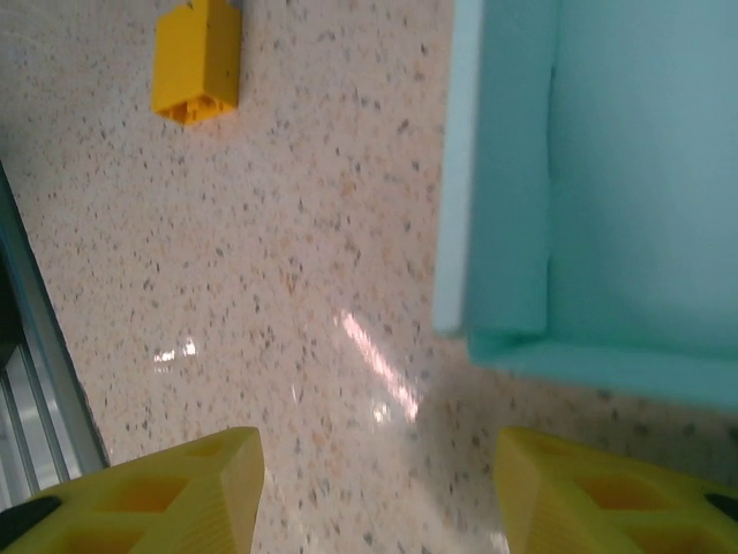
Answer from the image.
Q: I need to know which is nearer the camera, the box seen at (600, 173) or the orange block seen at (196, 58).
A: box
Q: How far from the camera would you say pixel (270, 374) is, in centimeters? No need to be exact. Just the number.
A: 15
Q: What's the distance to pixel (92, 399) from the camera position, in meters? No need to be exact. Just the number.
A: 0.21
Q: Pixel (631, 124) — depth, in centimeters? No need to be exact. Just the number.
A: 10
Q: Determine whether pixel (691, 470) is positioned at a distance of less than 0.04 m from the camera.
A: no
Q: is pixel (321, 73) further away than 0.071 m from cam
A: yes
